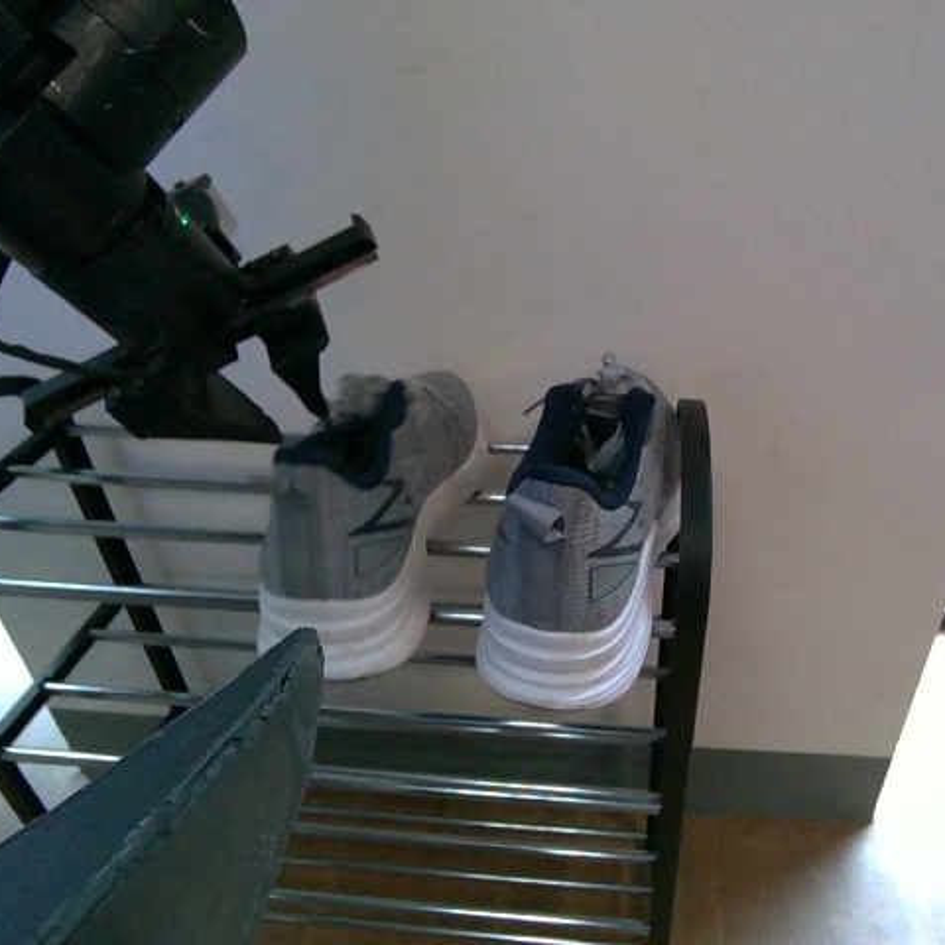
if the hand moves 0.3 meters straight ahead, does it still fall short of the racked sneaker located at column 373, row 481
Answer yes or no.

No

quick check: the racked sneaker located at column 373, row 481 left or right of the tool tip

Left

